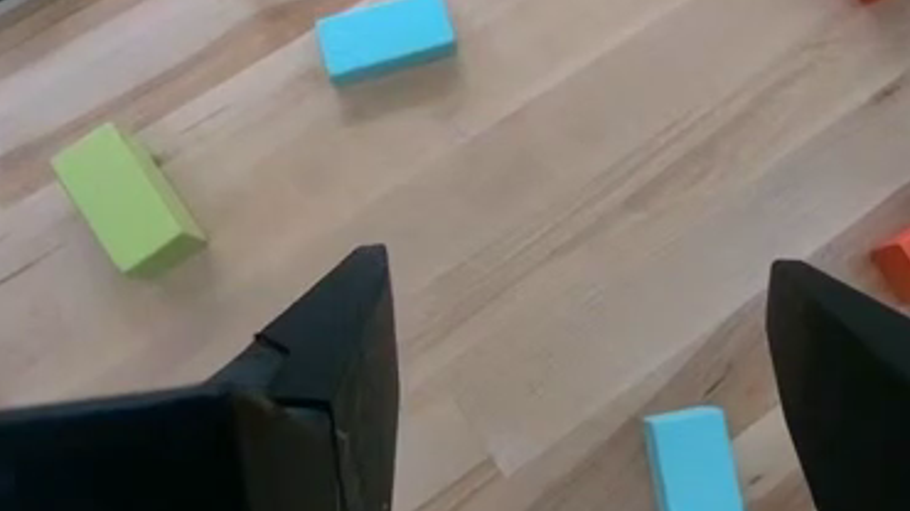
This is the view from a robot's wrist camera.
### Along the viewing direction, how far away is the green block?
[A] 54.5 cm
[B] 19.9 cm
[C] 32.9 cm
[C]

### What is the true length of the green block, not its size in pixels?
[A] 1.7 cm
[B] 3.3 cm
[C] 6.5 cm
[C]

